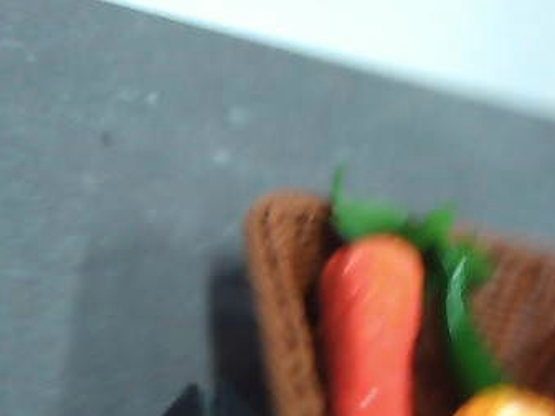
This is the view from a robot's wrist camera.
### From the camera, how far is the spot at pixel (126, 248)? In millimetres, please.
~379 millimeters

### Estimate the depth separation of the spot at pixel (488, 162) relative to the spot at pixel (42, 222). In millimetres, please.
~279 millimeters

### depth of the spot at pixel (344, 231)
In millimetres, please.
~323 millimeters

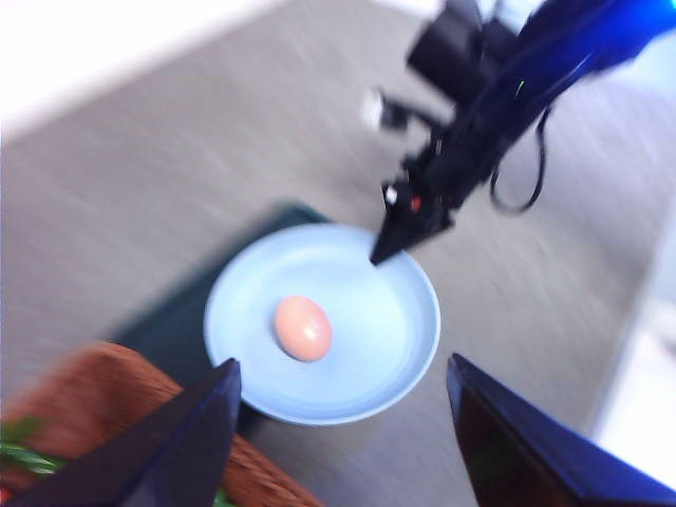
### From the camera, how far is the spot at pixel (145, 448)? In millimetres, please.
~81 millimeters

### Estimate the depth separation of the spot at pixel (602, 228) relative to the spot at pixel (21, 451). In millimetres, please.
~253 millimeters

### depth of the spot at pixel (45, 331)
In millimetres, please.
~475 millimeters

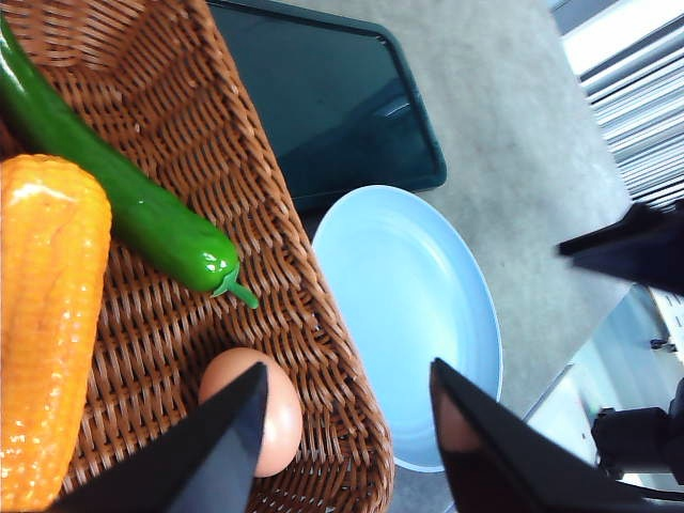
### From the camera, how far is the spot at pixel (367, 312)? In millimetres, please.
~349 millimeters

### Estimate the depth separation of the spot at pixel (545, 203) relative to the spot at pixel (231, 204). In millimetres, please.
~373 millimeters

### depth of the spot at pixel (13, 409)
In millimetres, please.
~154 millimeters

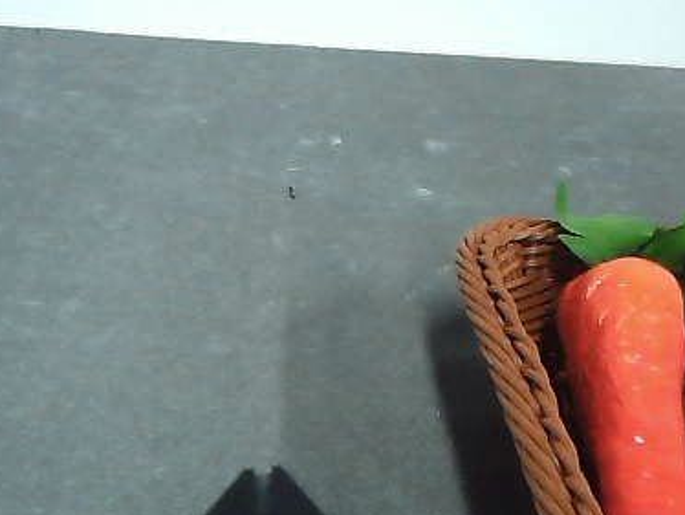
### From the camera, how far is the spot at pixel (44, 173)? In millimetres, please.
~474 millimeters

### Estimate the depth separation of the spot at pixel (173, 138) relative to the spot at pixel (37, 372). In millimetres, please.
~213 millimeters

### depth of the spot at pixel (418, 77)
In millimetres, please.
~683 millimeters

